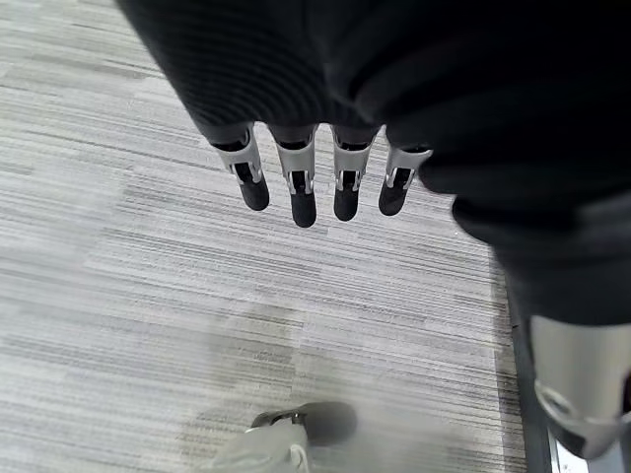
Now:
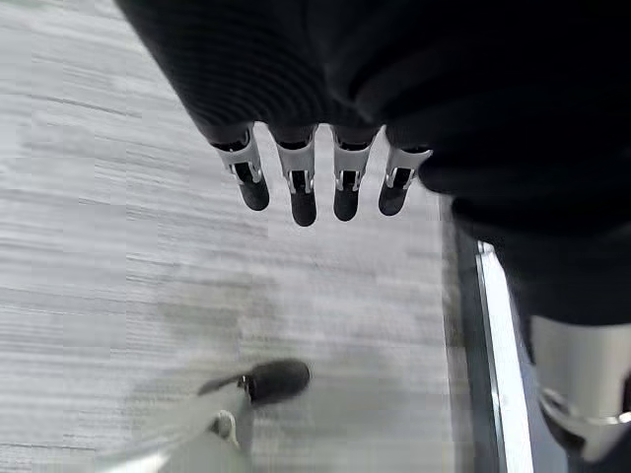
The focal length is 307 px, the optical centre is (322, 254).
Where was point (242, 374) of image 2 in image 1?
[294, 412]
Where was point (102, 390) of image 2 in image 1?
[168, 415]
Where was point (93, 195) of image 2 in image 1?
[177, 237]
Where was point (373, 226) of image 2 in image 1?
[420, 273]
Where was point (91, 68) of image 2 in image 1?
[182, 132]
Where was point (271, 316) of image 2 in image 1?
[323, 356]
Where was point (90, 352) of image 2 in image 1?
[162, 377]
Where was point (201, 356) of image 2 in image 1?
[257, 389]
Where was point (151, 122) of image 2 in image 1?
[228, 177]
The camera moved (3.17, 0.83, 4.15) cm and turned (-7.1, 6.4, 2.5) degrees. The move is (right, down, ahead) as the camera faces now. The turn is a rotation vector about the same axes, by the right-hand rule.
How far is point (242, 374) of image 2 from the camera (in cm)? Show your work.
In image 1: (294, 412)
Lens distortion: small
Corrected for the turn = (294, 412) rotated by (7.1, -6.4, -2.5) degrees = (267, 370)
Parallax in x = 267 − 242 = 25 px
Pixels from centre = 267 − 322 = -55 px
Depth = (focal length × move right − pixels from centre × move ahead) ÷ parallax = (307 × 3.17 − (-55) × 4.15) ÷ 25 = (973.19 − (-228.25)) ÷ 25 = 1201.44 ÷ 25 = 48.1 cm
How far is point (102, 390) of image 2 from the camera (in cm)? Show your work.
In image 1: (168, 415)
Lens distortion: small
Corrected for the turn = (168, 415) rotated by (7.1, -6.4, -2.5) degrees = (140, 385)
Parallax in x = 140 − 102 = 38 px
Pixels from centre = 140 − 322 = -182 px
Depth = (focal length × move right − pixels from centre × move ahead) ÷ parallax = (307 × 3.17 − (-182) × 4.15) ÷ 38 = (973.19 − (-755.3)) ÷ 38 = 1728.49 ÷ 38 = 45.5 cm
